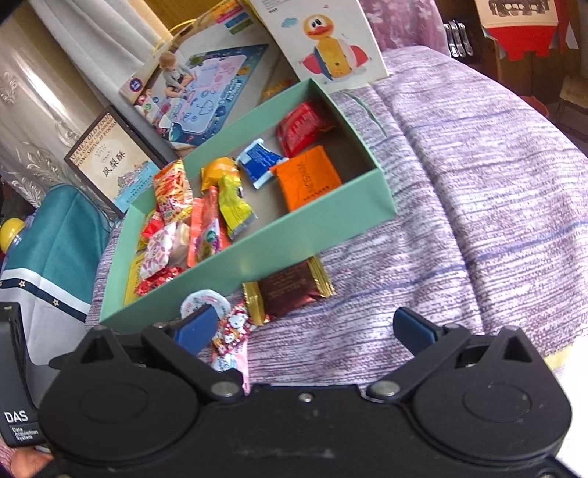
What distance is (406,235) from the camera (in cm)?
21.1

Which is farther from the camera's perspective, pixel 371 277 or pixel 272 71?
pixel 272 71

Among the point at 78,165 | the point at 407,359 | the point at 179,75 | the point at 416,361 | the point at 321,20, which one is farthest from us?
the point at 78,165

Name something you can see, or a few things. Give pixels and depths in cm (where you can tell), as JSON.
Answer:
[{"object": "green box", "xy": [257, 257], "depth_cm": 23.0}, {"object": "duck toy box", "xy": [323, 40], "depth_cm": 31.8}, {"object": "brown gold-edged bar", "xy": [290, 289], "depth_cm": 22.7}, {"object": "pink Hello Kitty packet", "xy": [230, 346], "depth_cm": 22.0}, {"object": "teal cushion", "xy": [62, 235]}, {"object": "framed pastry box", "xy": [110, 166], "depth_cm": 49.0}]

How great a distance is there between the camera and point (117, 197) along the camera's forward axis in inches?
20.79

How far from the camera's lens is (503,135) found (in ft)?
0.692

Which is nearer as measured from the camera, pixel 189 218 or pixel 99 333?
pixel 99 333

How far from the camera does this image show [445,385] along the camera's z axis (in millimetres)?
52

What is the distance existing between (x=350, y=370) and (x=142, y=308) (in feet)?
0.757

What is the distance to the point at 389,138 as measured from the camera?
27.2cm

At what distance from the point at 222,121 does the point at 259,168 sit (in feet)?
0.799

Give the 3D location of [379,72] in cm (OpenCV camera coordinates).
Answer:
(11.5, -26.3, 35.0)

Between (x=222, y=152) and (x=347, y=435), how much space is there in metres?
0.415

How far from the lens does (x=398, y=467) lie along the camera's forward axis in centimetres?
3.3

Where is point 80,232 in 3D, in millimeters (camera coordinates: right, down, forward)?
(-546, -27, 499)

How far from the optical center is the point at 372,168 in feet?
0.697

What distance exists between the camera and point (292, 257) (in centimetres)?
24.0

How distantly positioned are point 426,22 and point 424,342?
0.604m
